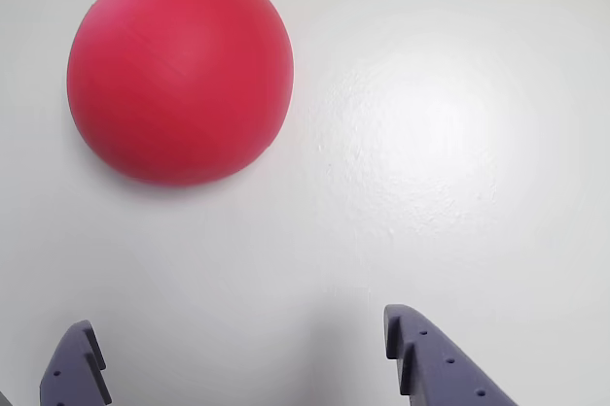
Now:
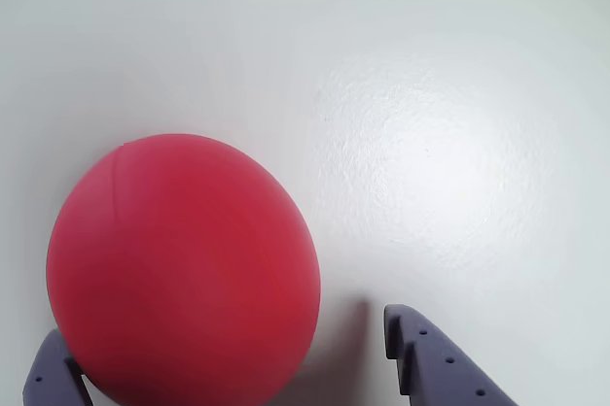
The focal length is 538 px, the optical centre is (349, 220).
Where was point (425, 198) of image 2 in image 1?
[395, 32]
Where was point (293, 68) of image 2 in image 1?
out of view
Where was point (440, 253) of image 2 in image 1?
[409, 73]
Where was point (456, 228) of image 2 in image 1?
[421, 55]
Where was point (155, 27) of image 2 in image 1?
out of view
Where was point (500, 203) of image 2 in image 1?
[457, 38]
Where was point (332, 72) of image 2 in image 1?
out of view
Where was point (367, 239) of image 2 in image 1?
[348, 61]
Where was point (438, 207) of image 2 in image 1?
[405, 38]
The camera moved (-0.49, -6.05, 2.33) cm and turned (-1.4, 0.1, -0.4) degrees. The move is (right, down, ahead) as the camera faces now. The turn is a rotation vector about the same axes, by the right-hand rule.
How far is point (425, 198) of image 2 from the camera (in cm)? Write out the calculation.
Same point in image 1: (395, 32)
Lens distortion: too large to triangulate
Depth by eye ≈ 14.3 cm
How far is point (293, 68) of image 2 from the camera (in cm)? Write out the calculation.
Same point in image 1: out of view, so can't triangulate
Depth by eye ≈ 14.2 cm
